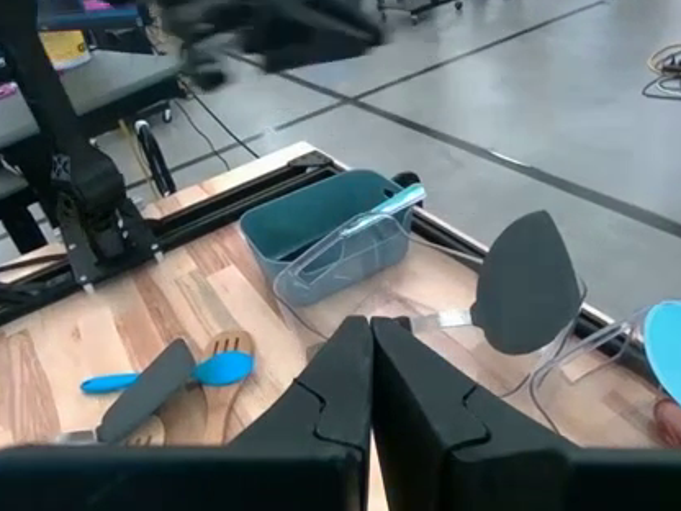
- how far away is pixel (292, 94) from the camera in this shot
I need it in feet.
= 12.7
- Is the camera closer to pixel (241, 143) than to pixel (465, 176)? (Y/N)
= N.
- Need to know the nearer one: pixel (23, 58) or pixel (410, 182).
= pixel (23, 58)
- Which one's nearer, pixel (313, 0) or pixel (416, 99)?
= pixel (313, 0)
- how far is pixel (416, 99) from pixel (313, 0) in real life
I need it in feet.
= 10.5
- Pixel (23, 58) is how far from pixel (292, 94) (feet)?
= 11.2
- Length of the straight line joining pixel (410, 182) and pixel (241, 143) (feet)?
= 8.8
